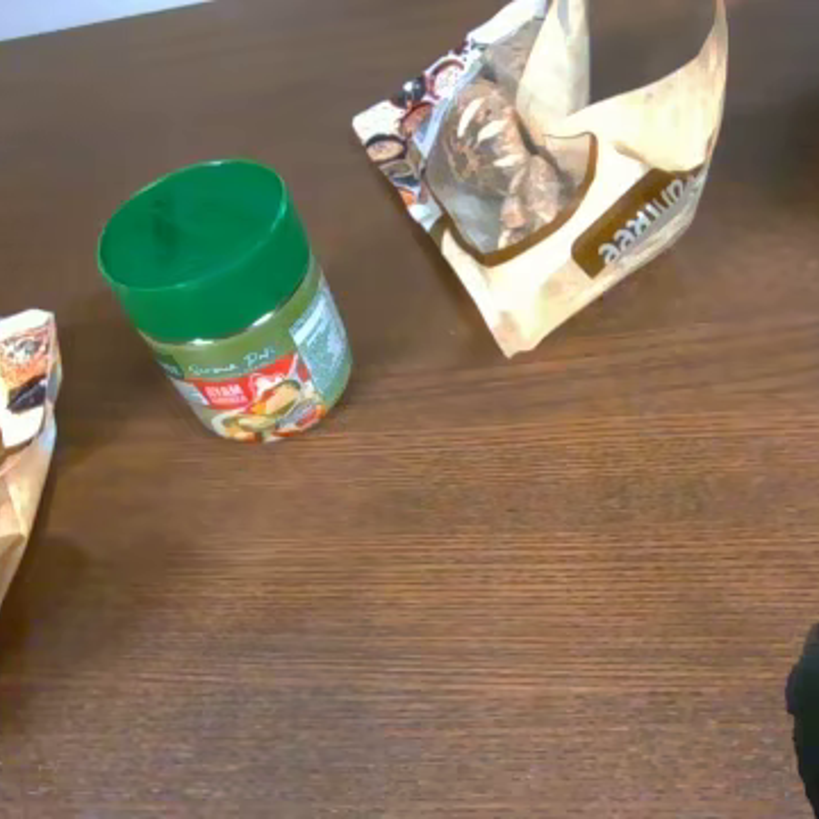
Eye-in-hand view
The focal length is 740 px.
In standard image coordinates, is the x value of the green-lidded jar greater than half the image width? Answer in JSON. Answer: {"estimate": "no"}
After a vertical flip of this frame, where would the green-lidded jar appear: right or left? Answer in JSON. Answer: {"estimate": "left"}
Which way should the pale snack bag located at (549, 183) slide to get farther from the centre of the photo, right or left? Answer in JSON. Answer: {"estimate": "right"}
